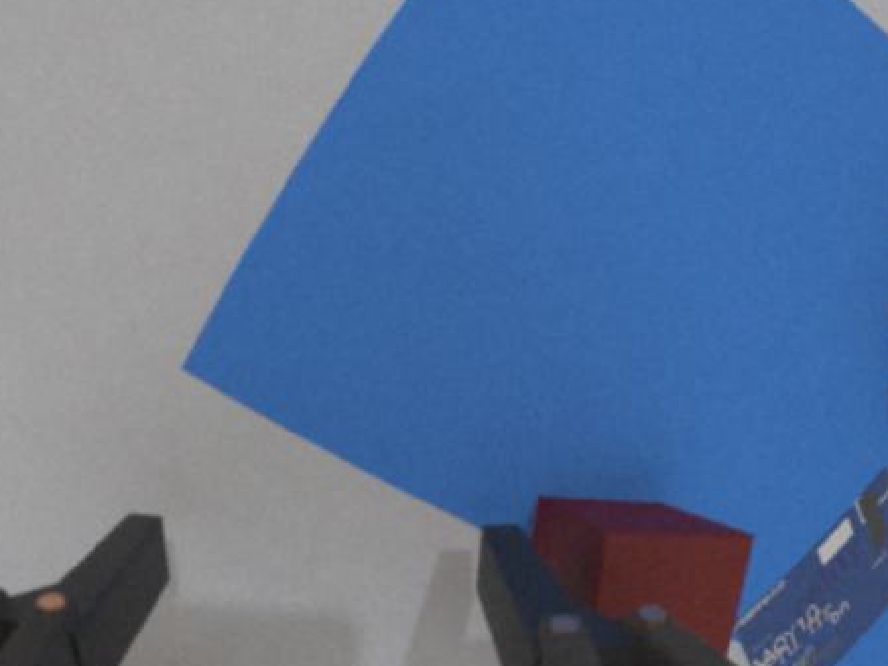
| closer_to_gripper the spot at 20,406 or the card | the spot at 20,406 |
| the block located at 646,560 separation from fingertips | 69 mm |
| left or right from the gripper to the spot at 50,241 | left |
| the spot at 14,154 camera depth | 156 mm |
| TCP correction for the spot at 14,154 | left by 100 mm, then up by 100 mm |
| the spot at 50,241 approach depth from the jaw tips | 41 mm |
